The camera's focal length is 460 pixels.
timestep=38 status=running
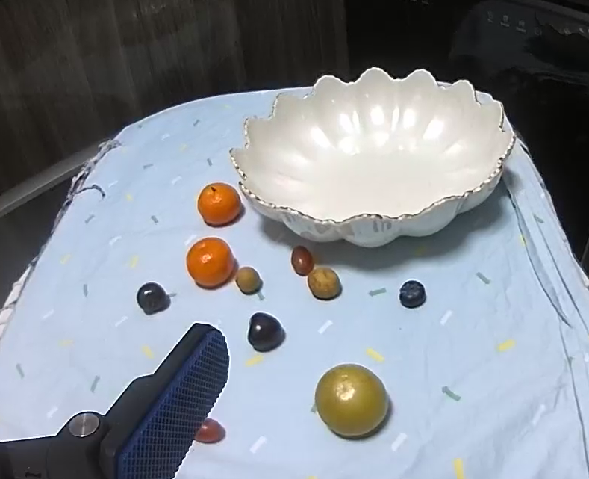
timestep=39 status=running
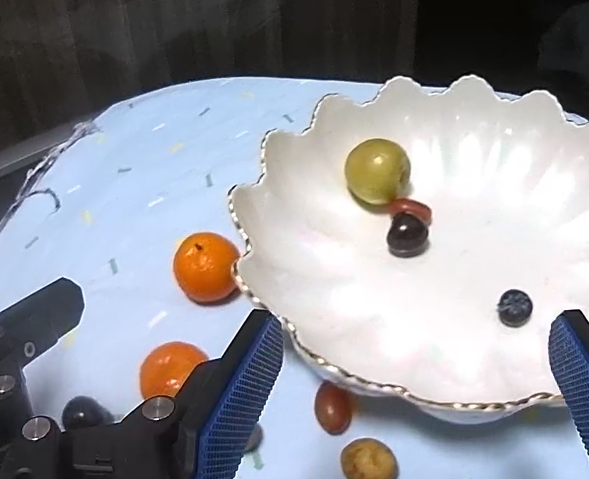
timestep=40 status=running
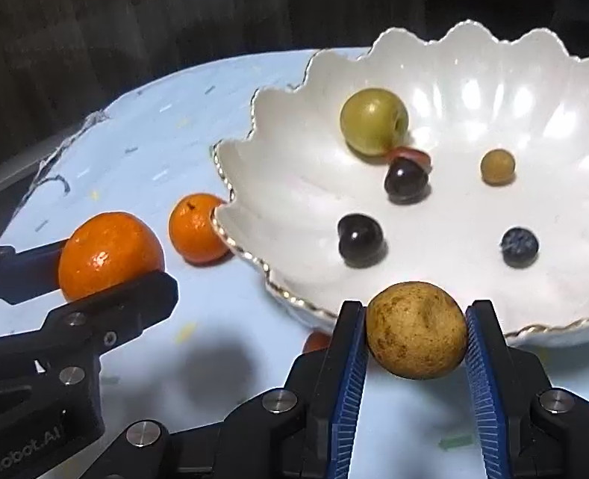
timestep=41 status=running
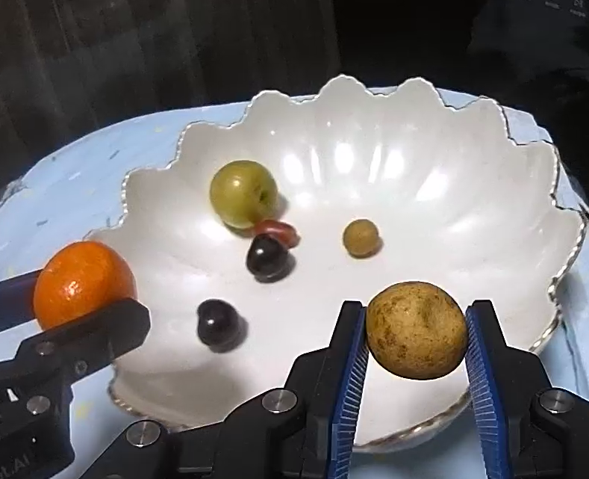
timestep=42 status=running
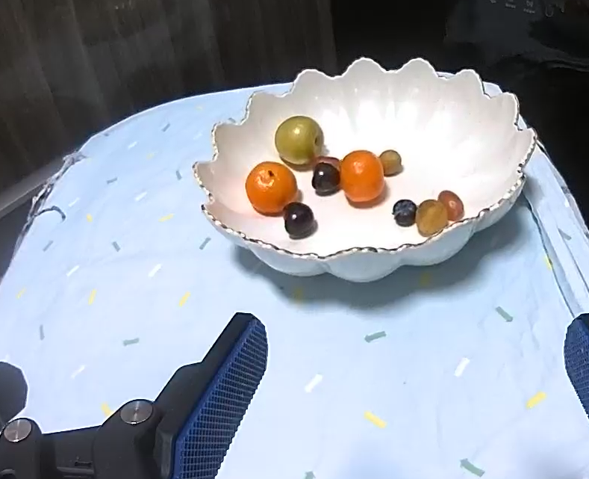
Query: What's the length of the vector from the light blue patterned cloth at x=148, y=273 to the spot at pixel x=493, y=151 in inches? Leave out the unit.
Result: 12.9
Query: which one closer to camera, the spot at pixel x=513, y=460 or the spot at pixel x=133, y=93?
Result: spot at pixel x=513, y=460
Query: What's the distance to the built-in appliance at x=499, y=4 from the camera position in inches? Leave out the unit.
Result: 18.7
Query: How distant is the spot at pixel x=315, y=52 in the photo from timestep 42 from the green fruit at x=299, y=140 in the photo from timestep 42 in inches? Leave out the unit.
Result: 20.4
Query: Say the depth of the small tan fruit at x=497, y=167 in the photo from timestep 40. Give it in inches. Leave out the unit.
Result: 10.5
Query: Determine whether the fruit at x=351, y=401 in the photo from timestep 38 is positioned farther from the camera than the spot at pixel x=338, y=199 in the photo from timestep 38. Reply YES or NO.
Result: NO
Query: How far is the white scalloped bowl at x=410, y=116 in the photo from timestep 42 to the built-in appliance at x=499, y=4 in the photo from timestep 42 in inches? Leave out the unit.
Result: 8.3
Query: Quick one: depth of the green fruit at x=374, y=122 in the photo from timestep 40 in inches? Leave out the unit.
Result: 11.7
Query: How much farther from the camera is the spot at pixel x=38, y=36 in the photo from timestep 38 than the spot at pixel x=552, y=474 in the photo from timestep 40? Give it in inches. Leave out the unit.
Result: 21.8
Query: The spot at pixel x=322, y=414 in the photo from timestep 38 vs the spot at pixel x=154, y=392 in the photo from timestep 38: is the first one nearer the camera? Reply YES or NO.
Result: NO
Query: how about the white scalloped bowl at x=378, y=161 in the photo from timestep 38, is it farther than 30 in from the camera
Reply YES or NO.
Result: NO
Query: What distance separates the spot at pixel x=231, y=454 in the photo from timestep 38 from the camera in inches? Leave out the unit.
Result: 11.8
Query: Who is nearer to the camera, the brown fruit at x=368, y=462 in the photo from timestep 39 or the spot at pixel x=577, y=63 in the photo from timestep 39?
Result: brown fruit at x=368, y=462 in the photo from timestep 39
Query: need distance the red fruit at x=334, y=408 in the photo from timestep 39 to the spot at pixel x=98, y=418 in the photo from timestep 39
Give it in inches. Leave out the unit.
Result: 5.3
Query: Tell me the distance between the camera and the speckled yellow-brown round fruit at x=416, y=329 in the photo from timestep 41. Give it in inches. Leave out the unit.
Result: 4.1
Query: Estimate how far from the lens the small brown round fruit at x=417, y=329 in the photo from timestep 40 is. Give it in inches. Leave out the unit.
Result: 4.1
